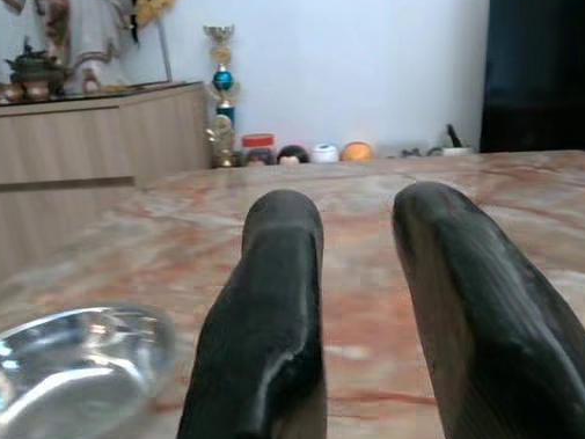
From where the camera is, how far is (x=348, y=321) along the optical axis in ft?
1.292

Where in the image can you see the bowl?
(44, 374)

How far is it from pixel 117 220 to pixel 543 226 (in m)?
0.621

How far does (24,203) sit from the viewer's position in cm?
103.6

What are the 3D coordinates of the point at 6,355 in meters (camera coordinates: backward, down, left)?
(-0.311, 0.090, 0.191)

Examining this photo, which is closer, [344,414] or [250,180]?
[344,414]

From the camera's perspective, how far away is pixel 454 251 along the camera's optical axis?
7.1 cm

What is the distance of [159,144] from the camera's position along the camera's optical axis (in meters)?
1.182

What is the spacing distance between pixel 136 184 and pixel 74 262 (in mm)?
464

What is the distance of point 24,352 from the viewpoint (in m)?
0.315

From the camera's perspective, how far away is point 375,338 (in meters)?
0.360

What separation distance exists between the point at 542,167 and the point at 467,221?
3.033 feet

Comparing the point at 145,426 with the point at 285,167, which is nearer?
the point at 145,426

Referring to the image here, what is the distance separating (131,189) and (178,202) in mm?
224

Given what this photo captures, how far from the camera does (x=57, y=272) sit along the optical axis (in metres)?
0.571

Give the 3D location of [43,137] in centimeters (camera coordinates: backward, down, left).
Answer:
(-98.9, -17.3, 52.4)

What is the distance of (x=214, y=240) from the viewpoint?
636 millimetres

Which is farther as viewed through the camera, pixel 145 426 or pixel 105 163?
pixel 105 163
